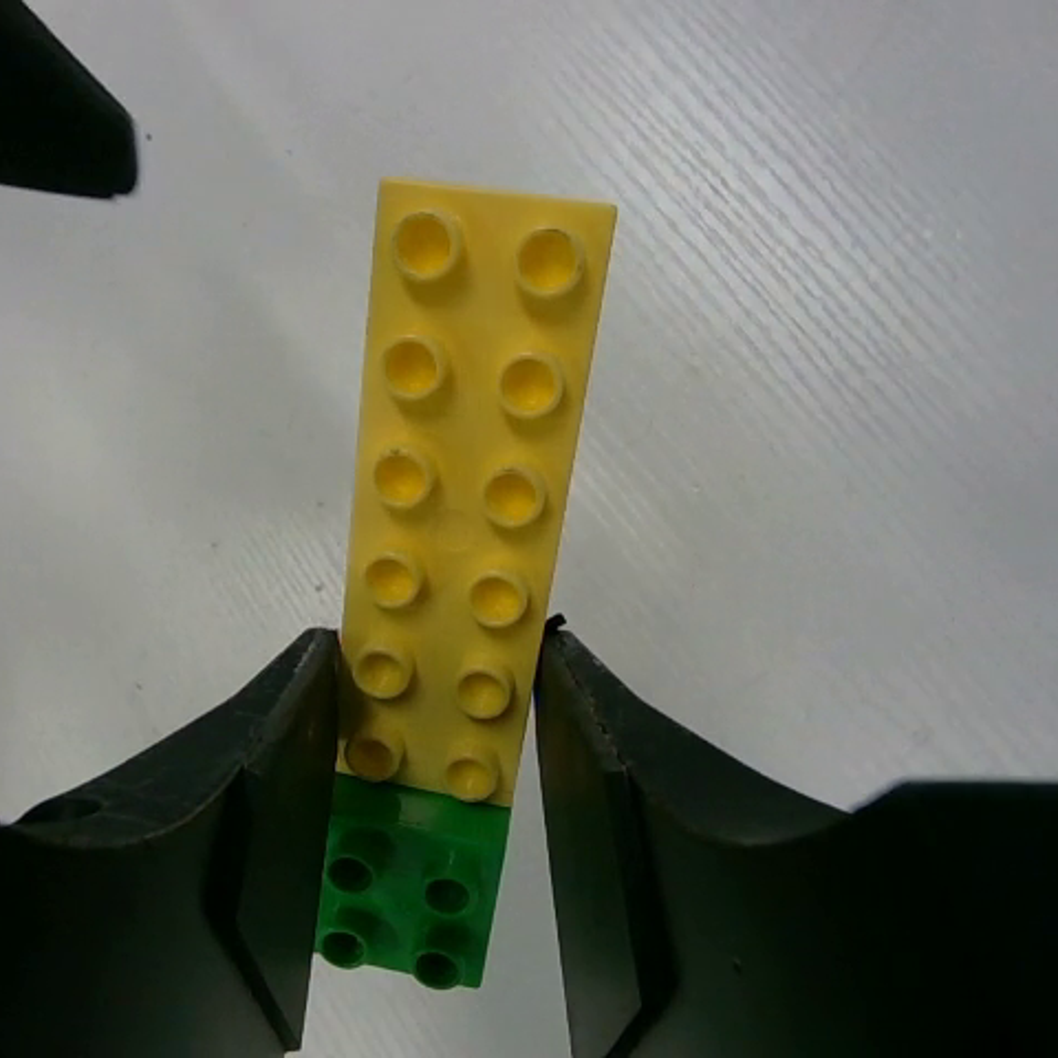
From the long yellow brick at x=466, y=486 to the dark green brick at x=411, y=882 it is 0.07 m.
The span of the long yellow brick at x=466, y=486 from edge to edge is 0.03 m.
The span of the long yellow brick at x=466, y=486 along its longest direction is 0.09 m.
